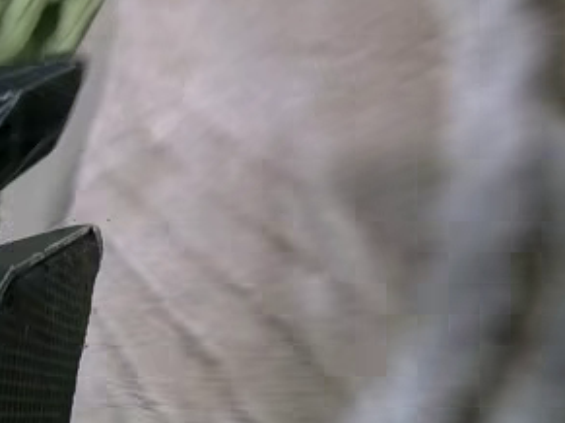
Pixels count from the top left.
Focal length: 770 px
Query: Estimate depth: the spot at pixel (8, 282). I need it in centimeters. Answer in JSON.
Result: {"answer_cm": 7.4}
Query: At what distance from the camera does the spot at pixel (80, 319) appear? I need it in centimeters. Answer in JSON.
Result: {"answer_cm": 9.6}
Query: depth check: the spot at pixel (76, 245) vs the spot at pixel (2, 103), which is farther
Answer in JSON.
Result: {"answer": "spot at pixel (2, 103)"}
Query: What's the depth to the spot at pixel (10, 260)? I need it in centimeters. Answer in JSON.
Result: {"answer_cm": 8.0}
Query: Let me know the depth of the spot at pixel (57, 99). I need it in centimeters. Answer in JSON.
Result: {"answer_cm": 20.0}
